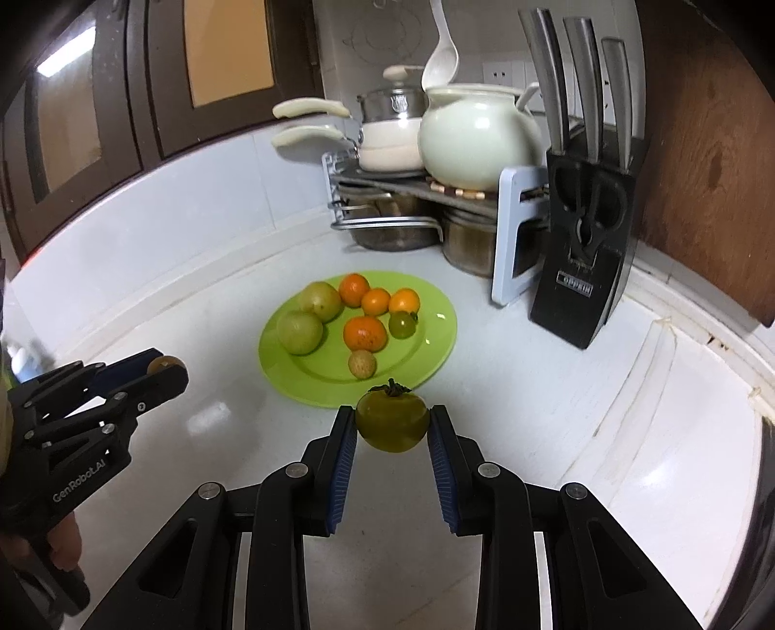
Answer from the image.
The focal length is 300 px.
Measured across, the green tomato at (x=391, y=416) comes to 28 millimetres.
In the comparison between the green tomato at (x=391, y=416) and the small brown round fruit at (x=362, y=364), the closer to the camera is the green tomato.
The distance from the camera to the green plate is 279 millimetres.
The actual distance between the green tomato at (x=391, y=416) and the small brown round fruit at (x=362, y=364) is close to 164 millimetres.
